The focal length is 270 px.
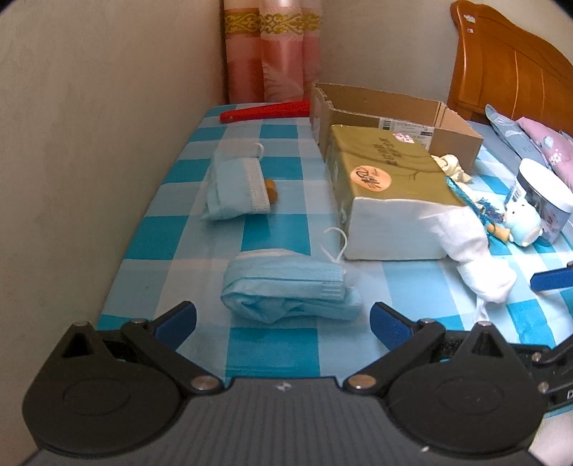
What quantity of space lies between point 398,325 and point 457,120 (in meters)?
0.373

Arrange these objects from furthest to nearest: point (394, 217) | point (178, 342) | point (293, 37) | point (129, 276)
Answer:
point (293, 37) > point (129, 276) > point (394, 217) > point (178, 342)

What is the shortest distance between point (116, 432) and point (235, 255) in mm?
172

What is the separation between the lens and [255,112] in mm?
411

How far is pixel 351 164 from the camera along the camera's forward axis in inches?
7.42

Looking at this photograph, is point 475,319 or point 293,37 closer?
point 475,319

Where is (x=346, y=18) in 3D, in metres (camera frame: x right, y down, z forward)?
(0.259, -0.917, 0.793)

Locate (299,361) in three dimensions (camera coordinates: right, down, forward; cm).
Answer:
(1.0, 7.1, 14.6)

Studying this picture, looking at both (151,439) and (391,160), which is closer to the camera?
(151,439)

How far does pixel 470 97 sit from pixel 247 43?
96.5 cm

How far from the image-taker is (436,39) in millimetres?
793

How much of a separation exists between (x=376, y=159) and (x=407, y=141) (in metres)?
0.068

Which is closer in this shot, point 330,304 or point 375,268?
point 330,304

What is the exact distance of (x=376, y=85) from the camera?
1.005 meters

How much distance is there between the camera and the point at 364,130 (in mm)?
238

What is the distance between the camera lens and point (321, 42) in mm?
877

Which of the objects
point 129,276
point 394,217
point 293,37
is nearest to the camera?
point 394,217

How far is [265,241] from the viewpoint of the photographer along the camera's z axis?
21.6 centimetres

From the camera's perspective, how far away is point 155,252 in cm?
20.8

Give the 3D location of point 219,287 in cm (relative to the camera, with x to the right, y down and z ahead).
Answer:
(-4.5, 3.3, 18.4)

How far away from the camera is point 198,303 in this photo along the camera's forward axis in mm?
174

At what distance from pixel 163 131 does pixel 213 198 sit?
14.6 cm

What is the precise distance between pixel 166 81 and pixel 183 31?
0.107 meters
